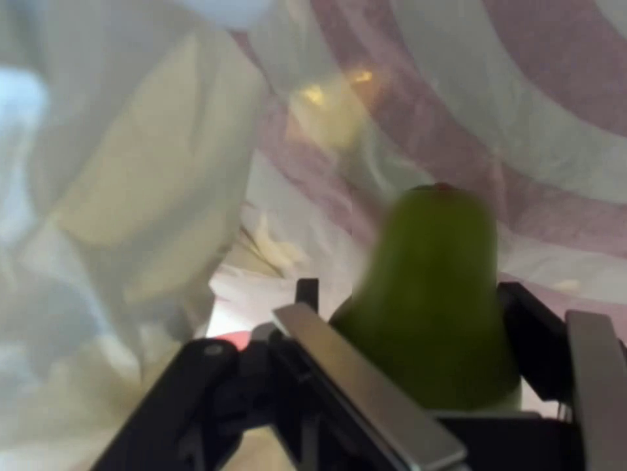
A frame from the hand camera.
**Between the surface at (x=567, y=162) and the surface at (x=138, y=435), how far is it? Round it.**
13 cm

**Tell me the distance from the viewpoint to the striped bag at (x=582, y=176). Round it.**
14 cm

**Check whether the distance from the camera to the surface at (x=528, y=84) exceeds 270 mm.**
No

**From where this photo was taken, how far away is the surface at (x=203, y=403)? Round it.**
9 cm

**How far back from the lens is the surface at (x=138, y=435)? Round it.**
8 cm

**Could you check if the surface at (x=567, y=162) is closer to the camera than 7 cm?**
No

